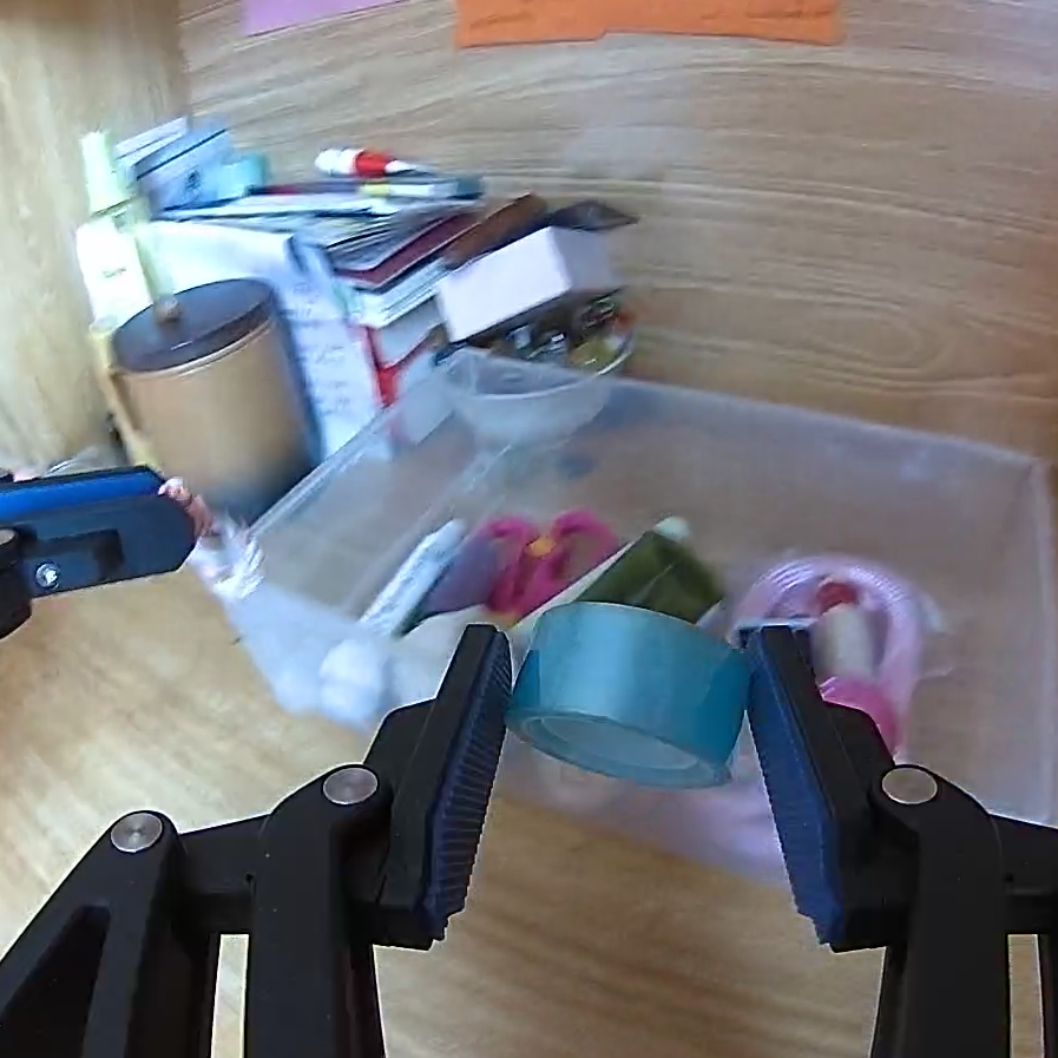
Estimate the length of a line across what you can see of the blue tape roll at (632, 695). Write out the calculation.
True span ≈ 3.5 cm
Edge pixels: (524, 667), (741, 721)
Span in the image = √((741 - 524)² + (721 - 667)²) = 224 px
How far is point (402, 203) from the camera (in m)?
0.321
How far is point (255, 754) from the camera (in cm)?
24.0
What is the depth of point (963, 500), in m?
0.265
